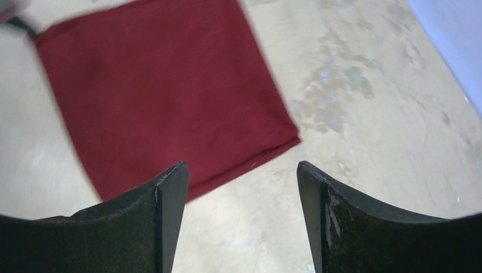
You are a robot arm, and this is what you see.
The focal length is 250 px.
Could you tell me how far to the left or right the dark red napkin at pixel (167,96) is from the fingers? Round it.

Left: 9 centimeters.

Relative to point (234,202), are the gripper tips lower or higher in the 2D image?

Higher.

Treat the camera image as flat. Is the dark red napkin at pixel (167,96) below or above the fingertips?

Above.

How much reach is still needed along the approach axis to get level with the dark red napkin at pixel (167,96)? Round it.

15 centimeters.

